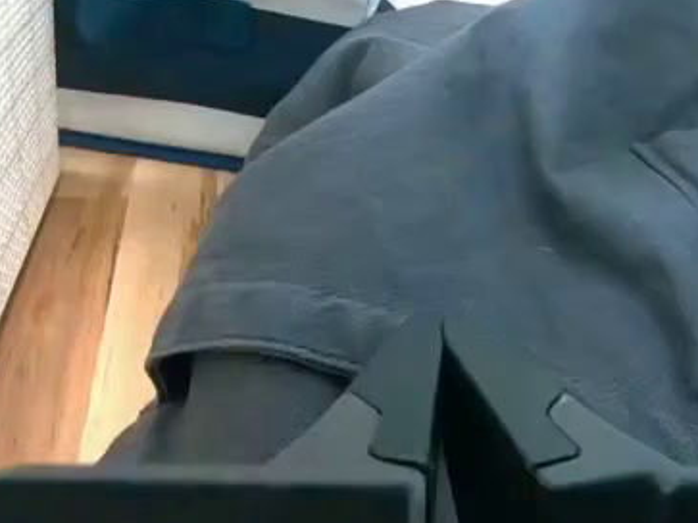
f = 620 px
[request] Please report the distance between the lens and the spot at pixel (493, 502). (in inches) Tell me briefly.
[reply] Looks like 2.8 inches.
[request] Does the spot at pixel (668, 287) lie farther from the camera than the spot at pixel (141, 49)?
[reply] no
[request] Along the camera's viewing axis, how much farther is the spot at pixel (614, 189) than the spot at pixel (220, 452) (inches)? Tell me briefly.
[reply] About 1.9 inches.
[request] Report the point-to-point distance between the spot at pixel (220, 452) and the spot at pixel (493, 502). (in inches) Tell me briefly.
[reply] Roughly 2.5 inches in a straight line.
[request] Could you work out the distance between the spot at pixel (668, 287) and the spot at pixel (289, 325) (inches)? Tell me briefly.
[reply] Somewhere around 3.7 inches.
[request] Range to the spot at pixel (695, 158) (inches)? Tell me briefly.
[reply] 7.2 inches from the camera.
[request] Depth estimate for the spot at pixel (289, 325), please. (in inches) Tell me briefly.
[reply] Depth: 5.0 inches.
